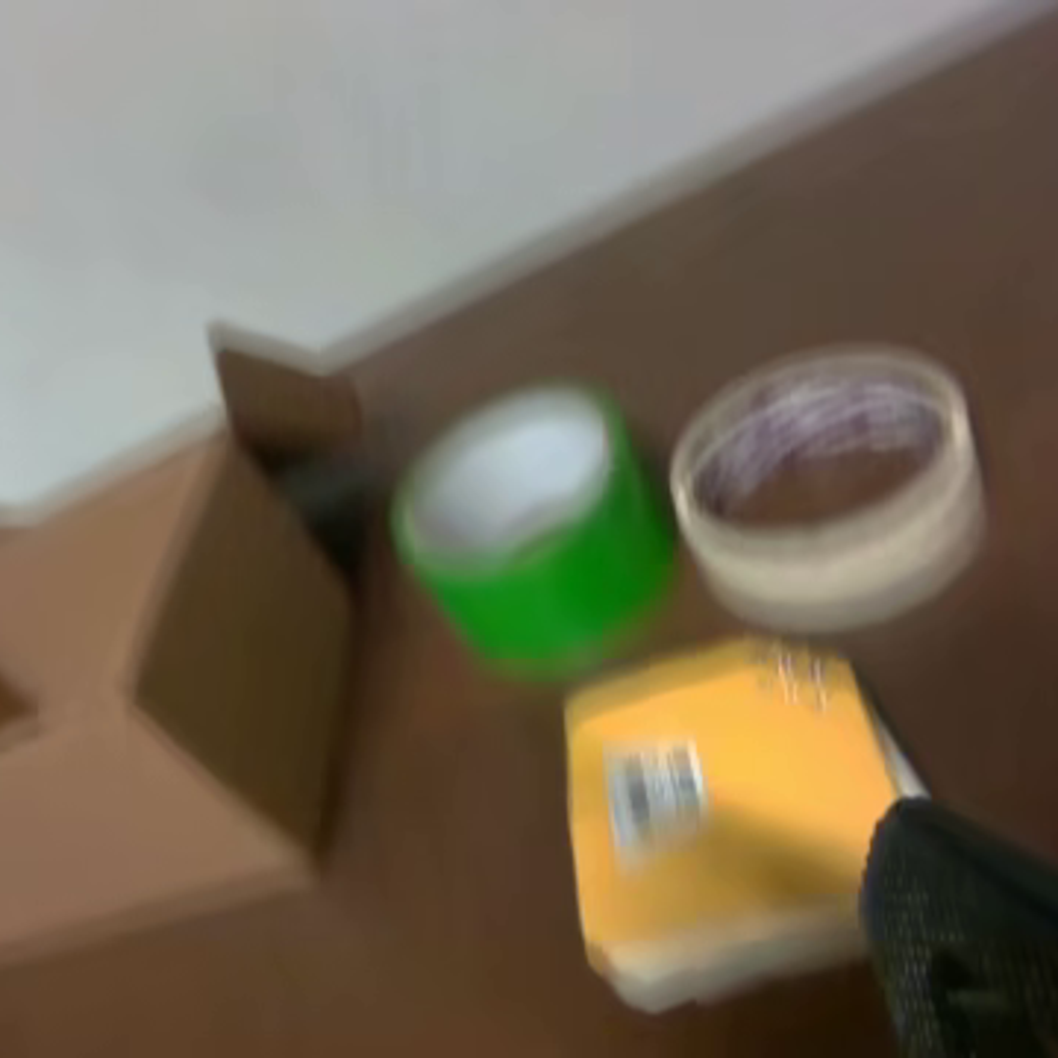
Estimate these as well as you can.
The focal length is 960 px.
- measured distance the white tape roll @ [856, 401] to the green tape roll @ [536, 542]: 4.9 inches
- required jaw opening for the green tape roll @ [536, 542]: 3.1 inches
